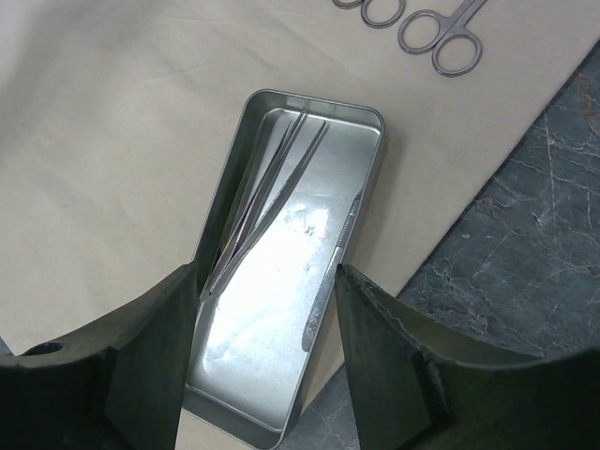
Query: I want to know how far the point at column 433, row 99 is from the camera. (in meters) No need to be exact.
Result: 0.25
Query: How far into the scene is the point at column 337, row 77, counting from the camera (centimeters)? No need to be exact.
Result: 27
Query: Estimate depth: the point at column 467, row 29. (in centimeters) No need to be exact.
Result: 25
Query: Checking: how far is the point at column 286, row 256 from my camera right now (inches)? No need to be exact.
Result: 10
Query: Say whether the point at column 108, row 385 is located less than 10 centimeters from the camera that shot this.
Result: yes
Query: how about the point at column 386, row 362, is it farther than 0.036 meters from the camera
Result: yes
